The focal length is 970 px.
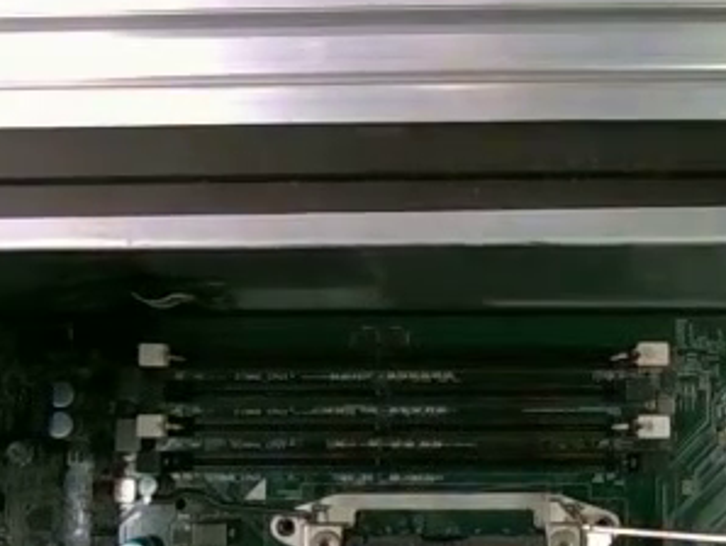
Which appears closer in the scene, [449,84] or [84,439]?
[84,439]

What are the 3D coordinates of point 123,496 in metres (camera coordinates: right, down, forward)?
(-0.071, 0.067, 0.290)

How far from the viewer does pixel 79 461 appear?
29.5 centimetres

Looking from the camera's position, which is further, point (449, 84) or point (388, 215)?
point (449, 84)

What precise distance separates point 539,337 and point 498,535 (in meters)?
0.060

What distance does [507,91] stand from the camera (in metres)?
0.323

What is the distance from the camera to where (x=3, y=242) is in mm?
150

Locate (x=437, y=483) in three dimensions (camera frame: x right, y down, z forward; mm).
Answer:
(22, 63, 282)

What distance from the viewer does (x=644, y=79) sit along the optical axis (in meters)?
0.318

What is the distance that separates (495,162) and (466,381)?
0.494 ft

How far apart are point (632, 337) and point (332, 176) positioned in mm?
163

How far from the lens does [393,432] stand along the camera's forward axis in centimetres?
28.6

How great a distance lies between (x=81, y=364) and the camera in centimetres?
30.1

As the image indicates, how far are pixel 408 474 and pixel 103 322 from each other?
0.104 meters

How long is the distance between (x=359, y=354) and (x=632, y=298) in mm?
82

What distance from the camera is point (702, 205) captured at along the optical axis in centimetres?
14.0

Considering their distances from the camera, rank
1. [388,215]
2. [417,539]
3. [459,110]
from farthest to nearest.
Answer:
[459,110] > [417,539] > [388,215]

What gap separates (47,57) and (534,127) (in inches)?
9.60

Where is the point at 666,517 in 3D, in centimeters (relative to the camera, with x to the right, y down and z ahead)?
(9.0, 7.2, 27.4)

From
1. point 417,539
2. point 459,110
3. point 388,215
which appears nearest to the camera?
point 388,215

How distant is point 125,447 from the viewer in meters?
0.291

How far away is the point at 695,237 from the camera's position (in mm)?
140
